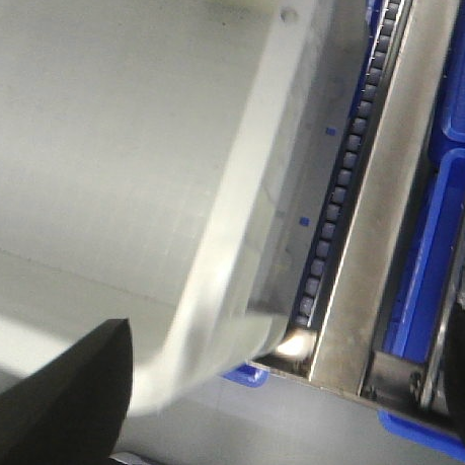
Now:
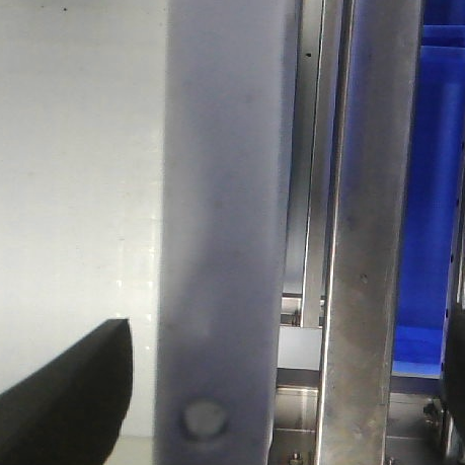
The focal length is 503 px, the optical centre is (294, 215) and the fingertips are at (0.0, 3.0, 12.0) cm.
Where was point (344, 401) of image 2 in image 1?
[344, 311]
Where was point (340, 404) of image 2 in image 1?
[341, 313]
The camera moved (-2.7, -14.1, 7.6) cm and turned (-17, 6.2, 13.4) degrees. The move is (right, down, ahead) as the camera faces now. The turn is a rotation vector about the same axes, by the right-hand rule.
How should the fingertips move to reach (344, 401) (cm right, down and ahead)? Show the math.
Match in image 1: (344, 311)
Lens distortion: small
Corrected for the turn = (344, 311) rotated by (17, -6.2, -13.4) degrees = (292, 154)
Parallax in y = 154 − 401 = -247 px
Pixels from centre = 154 − 215 = -61 px
Depth = (focal length × move down − pixels from centre × move ahead) / parallax = (503 × (-14.1) − (-61) × 7.6) / (-247) = (-7092.3 − (-463.6)) / (-247) = -6628.7 / (-247) = 26.8 cm
Right of the camera = (x − centre x) × depth / focal length = (344 − 294) × 26.8 / 503 = 2.7 cm
Down from the camera = (y − centre y) × depth / focal length = (401 − 215) × 26.8 / 503 = 9.9 cm
From the fingertips = (right, down, depth) − fingertips = (2.7, 9.9, 26.8) − (0.0, 3.0, 12.0) = (2.7, 6.9, 14.8) cm
Between the fingers? no
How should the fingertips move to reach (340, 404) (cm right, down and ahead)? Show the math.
Match in image 1: (341, 313)
Lens distortion: small
Corrected for the turn = (341, 313) rotated by (17, -6.2, -13.4) degrees = (290, 156)
Parallax in y = 156 − 404 = -248 px
Pixels from centre = 156 − 215 = -59 px
Depth = (focal length × move down − pixels from centre × move ahead) / parallax = (503 × (-14.1) − (-59) × 7.6) / (-248) = (-7092.3 − (-448.4)) / (-248) = -6643.9 / (-248) = 26.8 cm
Right of the camera = (x − centre x) × depth / focal length = (340 − 294) × 26.8 / 503 = 2.5 cm
Down from the camera = (y − centre y) × depth / focal length = (404 − 215) × 26.8 / 503 = 10.1 cm
From the fingertips = (right, down, depth) − fingertips = (2.5, 10.1, 26.8) − (0.0, 3.0, 12.0) = (2.5, 7.1, 14.8) cm
Between the fingers? no
